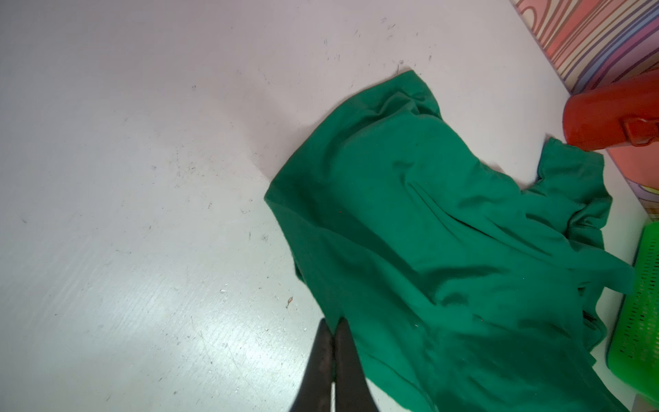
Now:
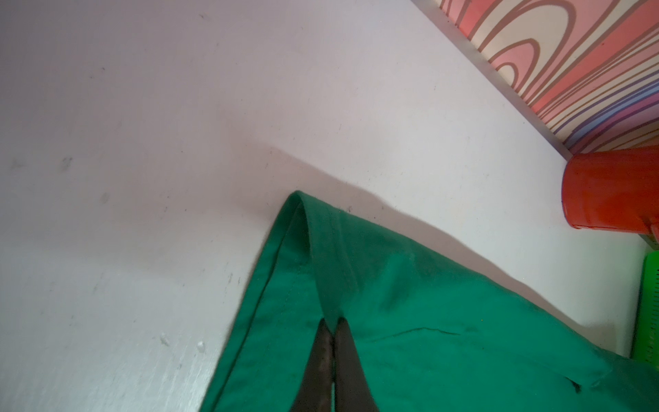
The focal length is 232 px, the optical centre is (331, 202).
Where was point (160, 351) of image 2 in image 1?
[321, 46]
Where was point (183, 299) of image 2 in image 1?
[334, 28]
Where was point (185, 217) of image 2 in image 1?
out of view
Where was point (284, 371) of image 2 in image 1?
[368, 98]
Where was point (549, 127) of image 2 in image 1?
[559, 72]
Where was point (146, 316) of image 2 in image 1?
[319, 25]
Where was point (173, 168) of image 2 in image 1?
out of view
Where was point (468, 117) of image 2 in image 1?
[496, 23]
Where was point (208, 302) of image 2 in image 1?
[343, 37]
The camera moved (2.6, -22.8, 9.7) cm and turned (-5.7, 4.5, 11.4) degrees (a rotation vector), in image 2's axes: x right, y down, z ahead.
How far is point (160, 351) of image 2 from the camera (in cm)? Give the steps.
In image 1: (321, 46)
Lens distortion: small, but non-square pixels can throw off triangulation
Estimated depth ≈ 11.3 cm
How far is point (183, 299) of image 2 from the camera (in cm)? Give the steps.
In image 1: (334, 28)
Lens distortion: small, but non-square pixels can throw off triangulation
Estimated depth ≈ 11.7 cm
